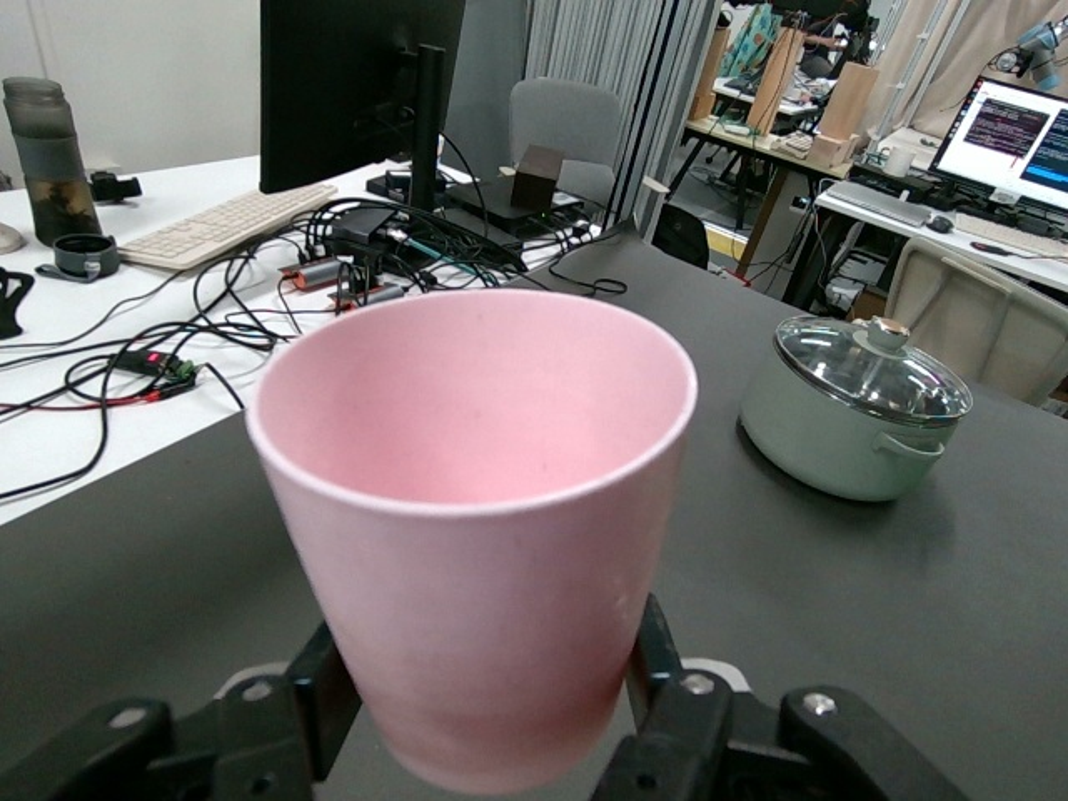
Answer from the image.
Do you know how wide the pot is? Something like 21.0 centimetres.
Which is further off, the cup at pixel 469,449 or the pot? It would be the pot.
